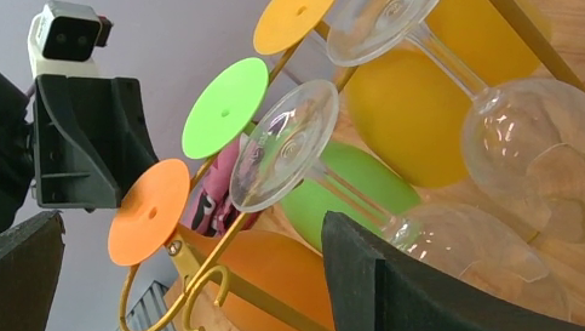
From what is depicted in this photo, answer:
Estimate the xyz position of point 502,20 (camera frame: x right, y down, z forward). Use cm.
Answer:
(12.7, -9.0, 34.0)

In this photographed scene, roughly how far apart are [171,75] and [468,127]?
67.5 centimetres

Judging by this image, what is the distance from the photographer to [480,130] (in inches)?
10.92

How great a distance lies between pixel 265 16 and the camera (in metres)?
0.35

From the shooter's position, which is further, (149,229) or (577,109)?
(149,229)

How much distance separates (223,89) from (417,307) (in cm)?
26.9

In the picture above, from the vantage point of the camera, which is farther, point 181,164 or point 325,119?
point 181,164

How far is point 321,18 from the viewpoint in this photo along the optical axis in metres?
0.30

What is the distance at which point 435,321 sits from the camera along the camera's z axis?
0.08 metres

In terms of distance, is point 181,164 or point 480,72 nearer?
point 181,164

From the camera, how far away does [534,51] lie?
344mm

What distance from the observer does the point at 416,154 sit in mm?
359

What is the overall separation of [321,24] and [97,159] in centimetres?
17.6

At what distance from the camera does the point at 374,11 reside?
0.24 m

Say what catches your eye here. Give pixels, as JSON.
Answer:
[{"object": "clear glasses", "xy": [551, 155]}]

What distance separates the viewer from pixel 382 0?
0.24 m

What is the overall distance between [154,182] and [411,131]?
16.8 centimetres

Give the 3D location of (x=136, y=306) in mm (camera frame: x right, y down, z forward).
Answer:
(-302, 271, 978)
